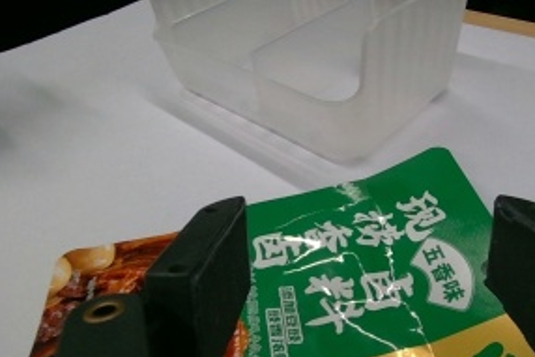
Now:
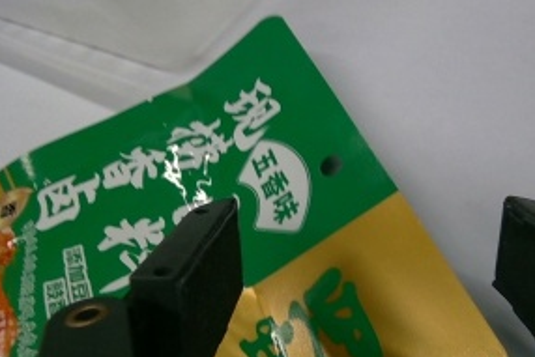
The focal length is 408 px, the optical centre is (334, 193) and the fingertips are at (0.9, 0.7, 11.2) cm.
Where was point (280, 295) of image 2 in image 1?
[452, 355]
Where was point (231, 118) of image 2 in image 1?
[402, 215]
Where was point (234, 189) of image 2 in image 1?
[408, 269]
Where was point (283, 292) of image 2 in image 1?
[454, 353]
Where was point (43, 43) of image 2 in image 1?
[229, 119]
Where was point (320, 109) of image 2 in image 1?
[479, 224]
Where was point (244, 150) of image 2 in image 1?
[415, 241]
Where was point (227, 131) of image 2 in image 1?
[399, 224]
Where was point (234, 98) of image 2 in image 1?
[405, 200]
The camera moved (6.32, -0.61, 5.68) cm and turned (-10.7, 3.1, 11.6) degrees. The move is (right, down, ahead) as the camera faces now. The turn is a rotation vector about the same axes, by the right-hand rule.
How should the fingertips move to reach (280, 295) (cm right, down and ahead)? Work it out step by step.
Match in image 1: (452, 355)
Lens distortion: small
With the camera's turn undone = (452, 355) rotated by (10.7, -3.1, -11.6) degrees = (444, 248)
Parallax in x = 444 - 280 = 164 px
Pixels from centre = 444 - 334 = 110 px
Depth = (focal length * move right - pixels from centre * move ahead) / parallax = (408 * 6.32 - 110 * 5.68) / 164 = (2578.56 - 624.8) / 164 = 1953.76 / 164 = 11.9 cm
Right of the camera = (x - centre x) * depth / focal length = (280 - 334) * 11.9 / 408 = -1.6 cm
Down from the camera = (y - centre y) * depth / focal length = (295 - 193) * 11.9 / 408 = 3.0 cm
Offset = (right, down, depth) - fingertips = (-1.6, 3.0, 11.9) - (0.9, 0.7, 11.2) = (-2.5, 2.3, 0.7) cm
Between the fingers? no
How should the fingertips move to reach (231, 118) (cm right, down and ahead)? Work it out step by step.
Match in image 1: (402, 215)
Lens distortion: small
With the camera's turn undone = (402, 215) rotated by (10.7, -3.1, -11.6) degrees = (375, 127)
Parallax in x = 375 - 231 = 144 px
Pixels from centre = 375 - 334 = 41 px
Depth = (focal length * move right - pixels from centre * move ahead) / parallax = (408 * 6.32 - 41 * 5.68) / 144 = (2578.56 - 232.88) / 144 = 2345.68 / 144 = 16.3 cm
Right of the camera = (x - centre x) * depth / focal length = (231 - 334) * 16.3 / 408 = -4.1 cm
Down from the camera = (y - centre y) * depth / focal length = (118 - 193) * 16.3 / 408 = -3.0 cm
Offset = (right, down, depth) - fingertips = (-4.1, -3.0, 16.3) - (0.9, 0.7, 11.2) = (-5.0, -3.7, 5.1) cm
Between the fingers? no
